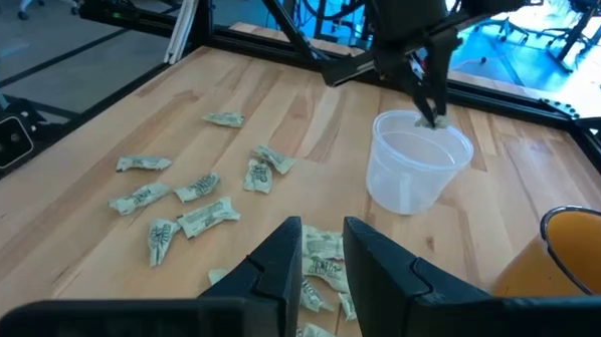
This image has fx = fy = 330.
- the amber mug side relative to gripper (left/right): right
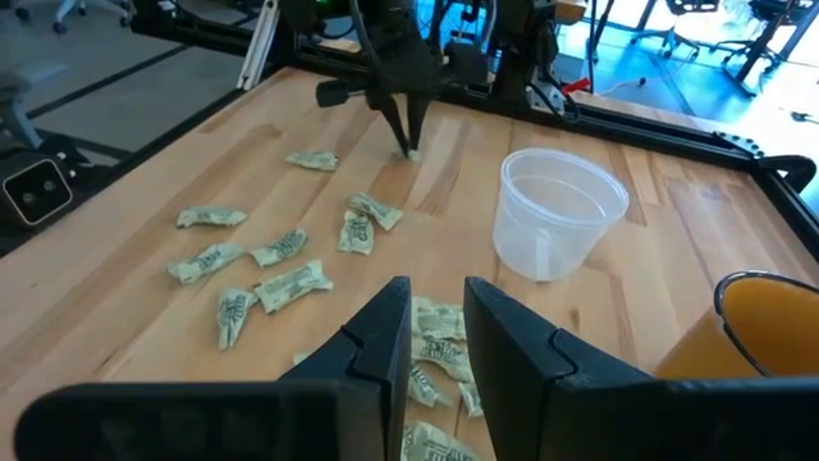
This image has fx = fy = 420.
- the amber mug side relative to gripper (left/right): right
